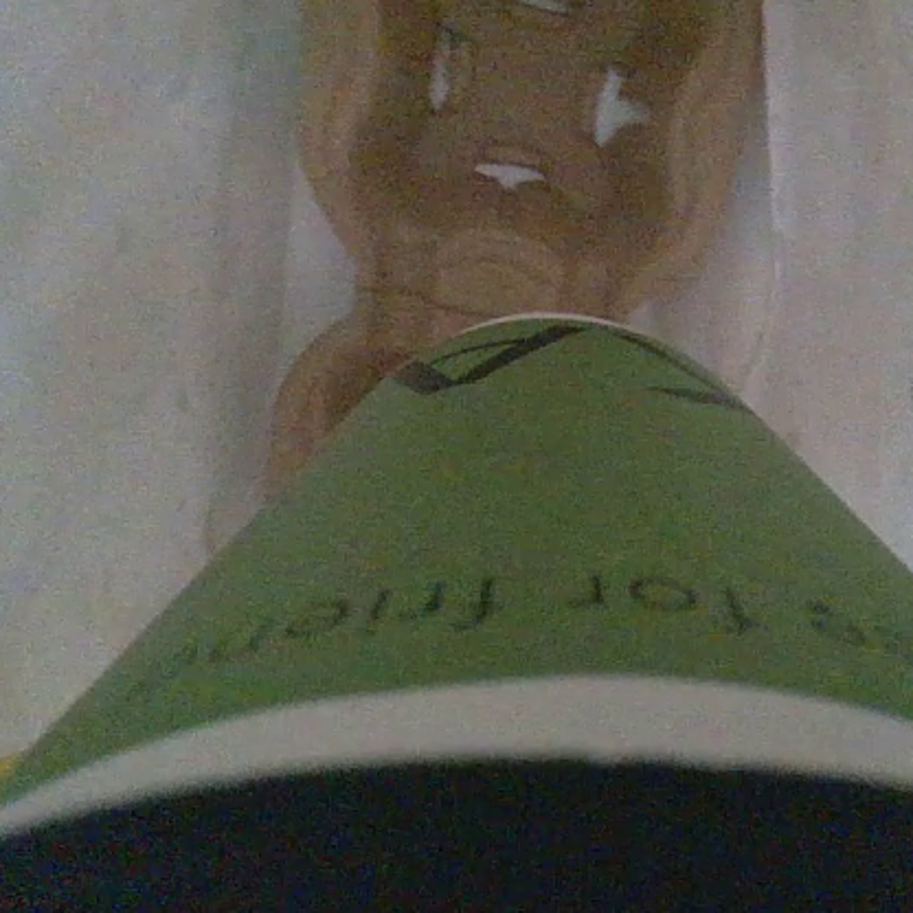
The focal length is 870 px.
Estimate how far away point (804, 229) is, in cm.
26.8
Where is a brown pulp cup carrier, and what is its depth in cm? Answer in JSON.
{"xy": [516, 148], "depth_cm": 23.1}
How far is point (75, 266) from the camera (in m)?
0.249
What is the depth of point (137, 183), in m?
0.243
